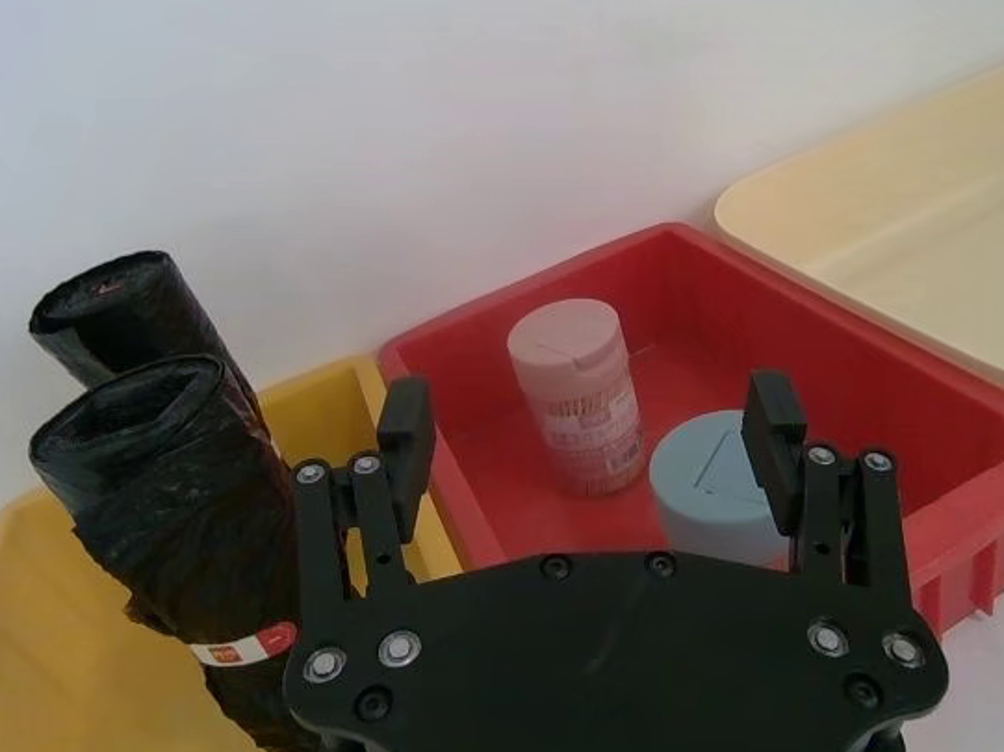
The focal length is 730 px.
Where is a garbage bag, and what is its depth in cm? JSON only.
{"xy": [164, 466], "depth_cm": 16.8}
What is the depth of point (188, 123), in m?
0.297
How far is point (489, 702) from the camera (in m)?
0.097
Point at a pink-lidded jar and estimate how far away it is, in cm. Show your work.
Position in the image: (566, 350)
Edges: (556, 304), (603, 493)
Apparent size = √((603 - 556)² + (493 - 304)²) = 195 px
True size ≈ 9.0 cm
Distance from the camera = focal length · true size / apparent size = 730 · 9.0 / 195 = 33.7 cm
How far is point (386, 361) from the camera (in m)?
0.364
